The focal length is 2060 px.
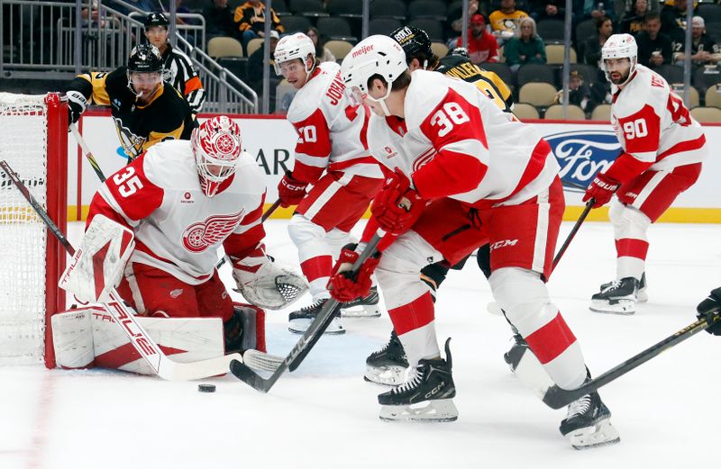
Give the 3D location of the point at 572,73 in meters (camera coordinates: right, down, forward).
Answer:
(1.69, -1.29, 16.45)

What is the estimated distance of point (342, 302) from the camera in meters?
5.72

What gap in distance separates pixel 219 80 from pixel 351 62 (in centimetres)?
1057

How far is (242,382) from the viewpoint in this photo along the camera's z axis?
640cm

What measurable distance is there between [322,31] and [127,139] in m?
7.94

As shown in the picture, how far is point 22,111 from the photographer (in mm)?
6754

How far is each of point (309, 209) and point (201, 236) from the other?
69.7 inches

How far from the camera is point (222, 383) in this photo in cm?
636

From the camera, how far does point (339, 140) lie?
822 cm

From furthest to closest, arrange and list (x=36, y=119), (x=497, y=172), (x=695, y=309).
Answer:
(x=695, y=309)
(x=36, y=119)
(x=497, y=172)

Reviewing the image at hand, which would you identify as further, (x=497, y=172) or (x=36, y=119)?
(x=36, y=119)

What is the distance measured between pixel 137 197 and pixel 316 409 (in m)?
0.85

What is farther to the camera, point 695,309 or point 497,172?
point 695,309

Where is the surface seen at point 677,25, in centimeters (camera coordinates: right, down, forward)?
(253, -167, 1647)

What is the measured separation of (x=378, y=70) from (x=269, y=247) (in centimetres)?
742

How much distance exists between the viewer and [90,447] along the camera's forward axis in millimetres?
5098

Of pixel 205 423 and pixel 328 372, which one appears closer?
pixel 205 423

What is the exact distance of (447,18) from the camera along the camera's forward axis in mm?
17266

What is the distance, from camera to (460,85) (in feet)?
17.7

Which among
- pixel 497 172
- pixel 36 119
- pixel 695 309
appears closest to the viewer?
pixel 497 172

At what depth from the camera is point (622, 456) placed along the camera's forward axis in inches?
205

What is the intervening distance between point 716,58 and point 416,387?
11425 millimetres

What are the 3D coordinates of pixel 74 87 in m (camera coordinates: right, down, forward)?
(-1.20, -0.61, 8.62)
